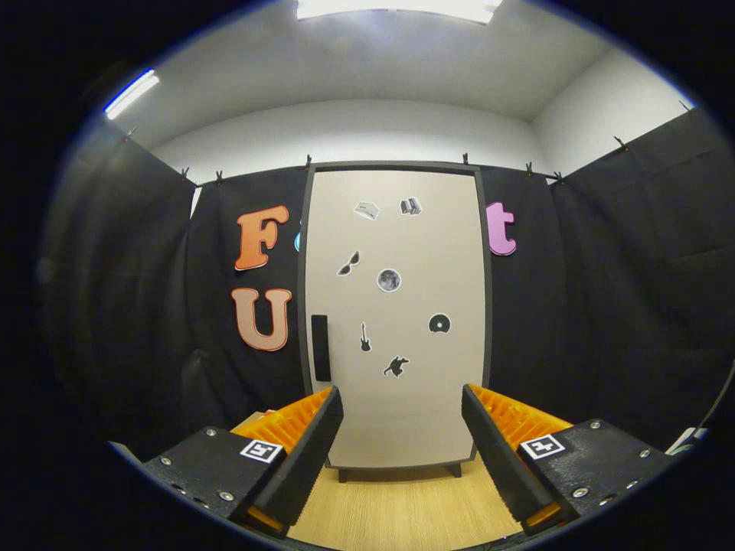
1. distance from the point at (511, 239) to the point at (513, 334)?
[A] 513 millimetres
[B] 330 millimetres
[A]
2. How far is the point at (423, 151) from me, looking through this camera?
[A] 739 millimetres
[B] 1447 millimetres
[C] 377 millimetres
[D] 192 millimetres
[B]
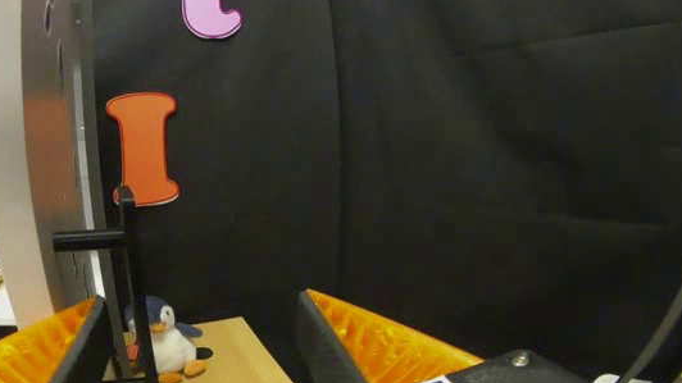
3. distance from the point at (163, 22) to the small penguin plush near (172, 347)?
[A] 471 millimetres
[B] 254 millimetres
[C] 874 millimetres
[C]
4. How far is the point at (517, 190) from me, looking through this camera?
[A] 867 millimetres
[B] 611 millimetres
[C] 1229 millimetres
[A]
